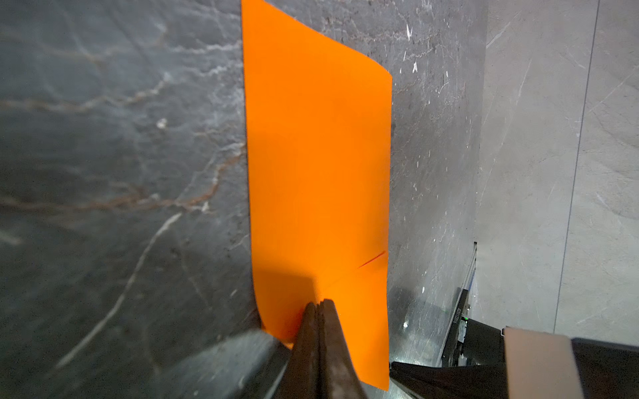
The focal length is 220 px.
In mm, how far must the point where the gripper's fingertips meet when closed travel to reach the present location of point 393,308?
105

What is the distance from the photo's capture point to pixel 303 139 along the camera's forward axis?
8.6cm

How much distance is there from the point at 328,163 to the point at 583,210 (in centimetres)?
73.1

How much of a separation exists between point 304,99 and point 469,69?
0.40 metres

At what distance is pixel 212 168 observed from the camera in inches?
2.41

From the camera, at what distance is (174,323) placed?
0.06 metres

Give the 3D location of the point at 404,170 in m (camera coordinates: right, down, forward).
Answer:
(0.066, -0.013, 0.172)

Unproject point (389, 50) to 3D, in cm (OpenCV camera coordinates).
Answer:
(4.4, -8.0, 13.8)

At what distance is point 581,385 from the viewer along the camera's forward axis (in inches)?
2.95

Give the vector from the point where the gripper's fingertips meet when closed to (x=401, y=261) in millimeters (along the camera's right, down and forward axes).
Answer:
(68, 4, 87)

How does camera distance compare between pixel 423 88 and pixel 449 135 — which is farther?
pixel 449 135

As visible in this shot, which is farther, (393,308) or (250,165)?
(393,308)

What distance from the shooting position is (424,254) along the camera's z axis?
9.14 inches

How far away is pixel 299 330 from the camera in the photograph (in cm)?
8.0

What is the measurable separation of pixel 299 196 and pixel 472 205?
1.840 ft

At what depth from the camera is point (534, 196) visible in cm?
55.8

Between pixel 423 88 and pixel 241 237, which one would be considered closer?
pixel 241 237

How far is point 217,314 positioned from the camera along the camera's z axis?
65mm

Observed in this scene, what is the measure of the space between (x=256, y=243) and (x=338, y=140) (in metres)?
0.06

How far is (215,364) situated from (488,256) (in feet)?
2.59

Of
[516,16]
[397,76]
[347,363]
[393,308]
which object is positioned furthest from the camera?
[516,16]

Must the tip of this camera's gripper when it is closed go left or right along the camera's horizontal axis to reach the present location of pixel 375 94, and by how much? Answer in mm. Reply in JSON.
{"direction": "right", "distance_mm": 33}

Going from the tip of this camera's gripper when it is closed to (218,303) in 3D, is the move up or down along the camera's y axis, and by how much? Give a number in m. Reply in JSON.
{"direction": "up", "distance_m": 0.020}

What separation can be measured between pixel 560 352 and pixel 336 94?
12.7 centimetres

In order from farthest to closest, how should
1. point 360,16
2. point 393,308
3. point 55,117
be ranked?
point 393,308, point 360,16, point 55,117

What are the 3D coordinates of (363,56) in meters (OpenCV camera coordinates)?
(0.023, -0.063, 0.113)

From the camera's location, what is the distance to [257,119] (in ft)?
0.23
